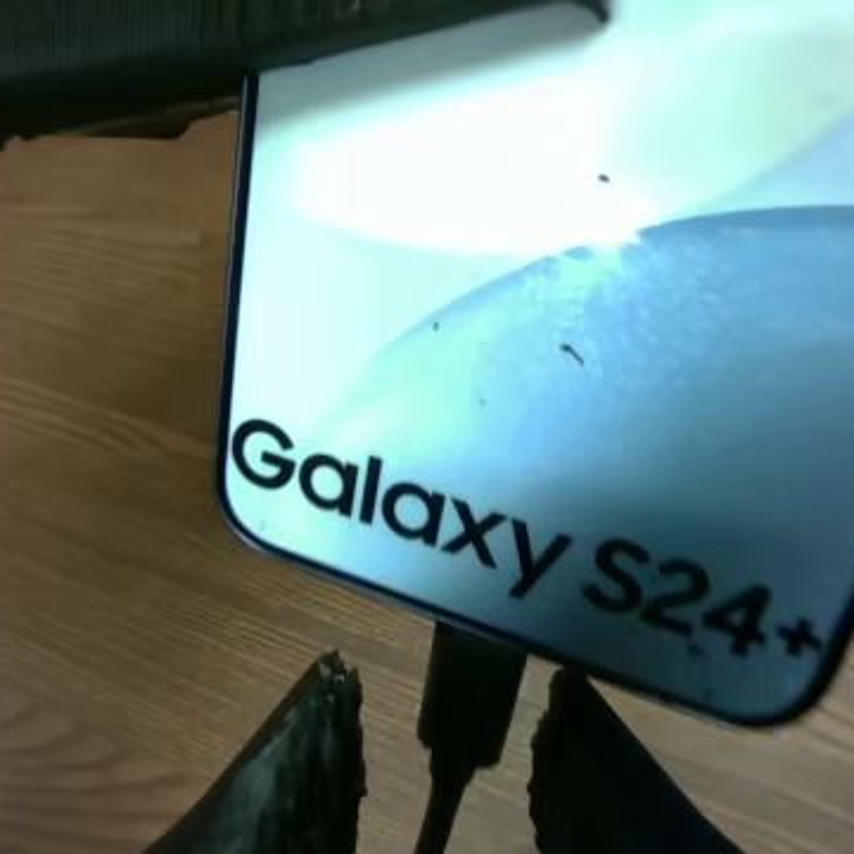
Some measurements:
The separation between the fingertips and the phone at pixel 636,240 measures 61 millimeters.
